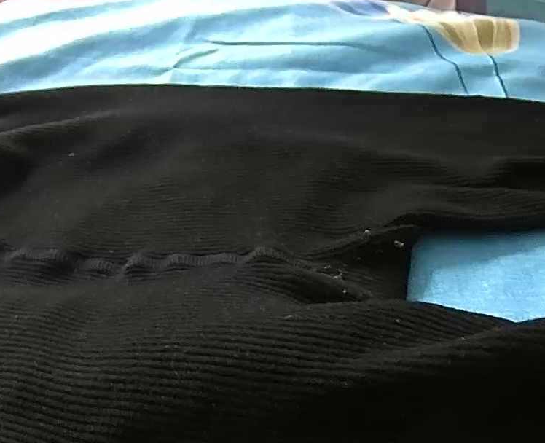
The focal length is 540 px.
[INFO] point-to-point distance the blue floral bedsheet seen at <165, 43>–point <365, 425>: 31.3 cm.
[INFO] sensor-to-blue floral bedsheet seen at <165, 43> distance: 37.4 cm.
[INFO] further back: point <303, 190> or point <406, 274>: Point <303, 190>.
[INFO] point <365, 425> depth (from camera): 14.3 cm.
